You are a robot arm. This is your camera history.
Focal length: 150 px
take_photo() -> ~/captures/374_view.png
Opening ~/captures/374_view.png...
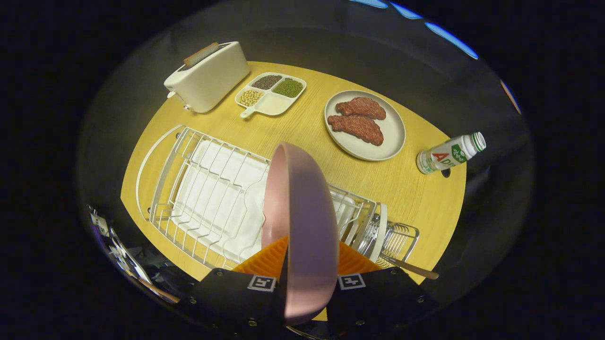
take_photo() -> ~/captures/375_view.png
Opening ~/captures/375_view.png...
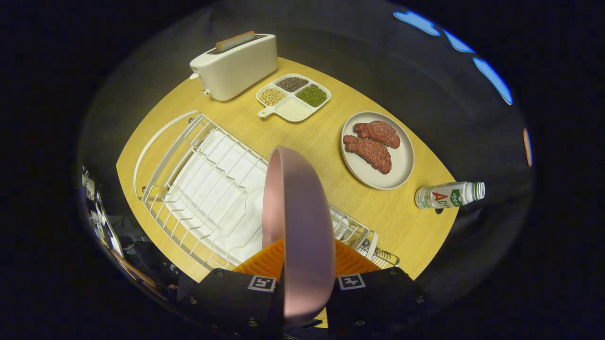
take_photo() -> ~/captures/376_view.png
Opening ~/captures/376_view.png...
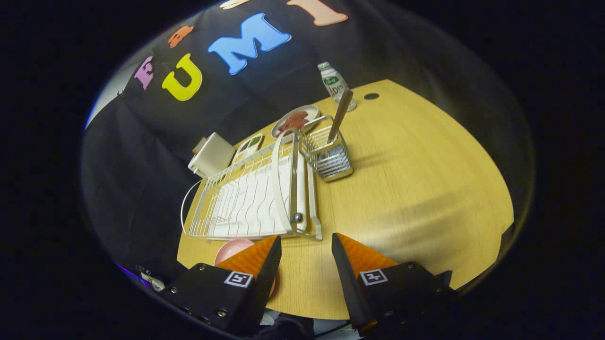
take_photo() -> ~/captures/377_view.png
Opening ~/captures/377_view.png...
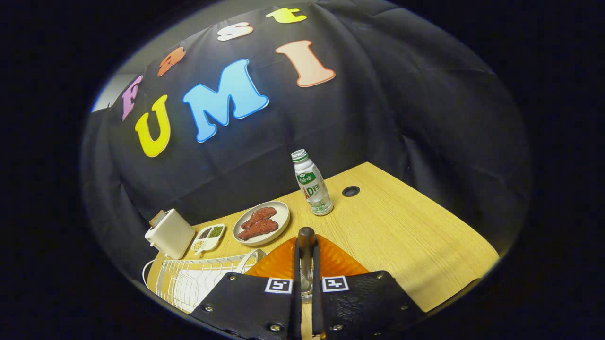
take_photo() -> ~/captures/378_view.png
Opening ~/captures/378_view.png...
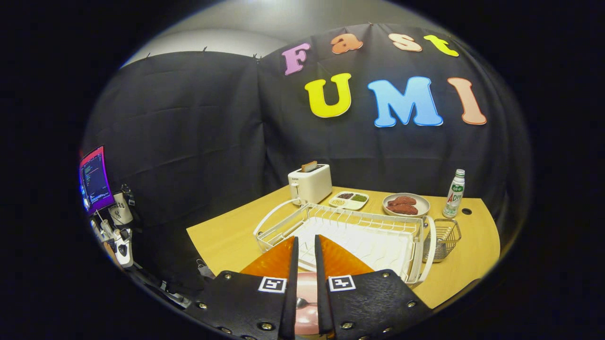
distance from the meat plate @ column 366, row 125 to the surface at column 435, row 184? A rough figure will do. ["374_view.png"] 254mm.
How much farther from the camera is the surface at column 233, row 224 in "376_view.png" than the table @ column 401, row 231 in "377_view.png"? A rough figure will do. 116mm.
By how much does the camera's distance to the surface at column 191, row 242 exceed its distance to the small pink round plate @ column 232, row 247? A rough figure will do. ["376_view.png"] 148mm.
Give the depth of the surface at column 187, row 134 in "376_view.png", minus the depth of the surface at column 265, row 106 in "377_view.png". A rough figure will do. 231mm.
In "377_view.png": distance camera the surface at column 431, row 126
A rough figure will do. 445mm.
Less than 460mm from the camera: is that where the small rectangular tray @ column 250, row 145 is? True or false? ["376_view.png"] False.
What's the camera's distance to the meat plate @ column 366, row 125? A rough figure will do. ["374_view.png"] 311mm.
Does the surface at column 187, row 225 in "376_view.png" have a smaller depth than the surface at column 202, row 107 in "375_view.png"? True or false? False.
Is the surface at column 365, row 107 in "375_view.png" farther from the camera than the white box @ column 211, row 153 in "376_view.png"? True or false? False.
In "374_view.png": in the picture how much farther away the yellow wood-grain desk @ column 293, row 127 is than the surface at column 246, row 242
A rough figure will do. 68mm.
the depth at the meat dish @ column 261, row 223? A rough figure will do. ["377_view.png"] 428mm.
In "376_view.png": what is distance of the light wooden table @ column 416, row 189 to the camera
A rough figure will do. 191mm.
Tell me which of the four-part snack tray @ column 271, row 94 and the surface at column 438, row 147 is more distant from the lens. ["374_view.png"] The four-part snack tray @ column 271, row 94.
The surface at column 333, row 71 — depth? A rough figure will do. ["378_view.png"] 740mm.
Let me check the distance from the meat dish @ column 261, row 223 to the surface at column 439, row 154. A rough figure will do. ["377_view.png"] 742mm.
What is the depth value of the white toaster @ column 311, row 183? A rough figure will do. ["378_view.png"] 632mm.
